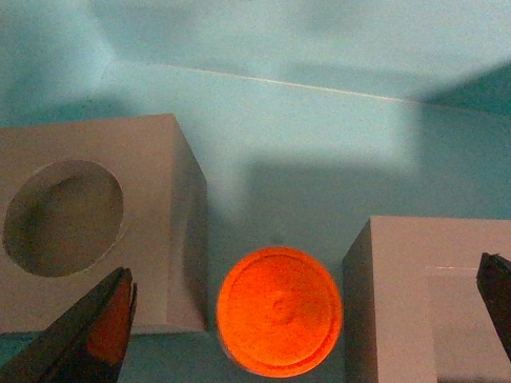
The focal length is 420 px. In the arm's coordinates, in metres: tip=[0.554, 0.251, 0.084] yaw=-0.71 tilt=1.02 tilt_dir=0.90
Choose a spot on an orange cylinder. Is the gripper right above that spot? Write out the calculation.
Orange cylinder: pixel (281, 310)
Spot straight below the gripper: (285, 317)
Offset right in the image ≈ -0.001 m
Offset up in the image ≈ 0.002 m
Image right, in the arm's axes = (cos(yaw), sin(yaw)) = (cos(-0.71), sin(-0.71)) = (0.758, -0.652)
Image up, in the arm's axes = (-sin(yaw), cos(yaw)) = (0.652, 0.758)
Move = offset right · image right + offset up · image up = -0.001 · (0.758, -0.652) + 0.002 · (0.652, 0.758) = (0.001, 0.002) m
Target = tip + move = (0.554, 0.251) + (0.001, 0.002) = (0.555, 0.253) m
Distance to move = √(0.001² + 0.002²) = 0.002 m
Lined up (within 0.02 m)? 0.002 < 0.02, so yes
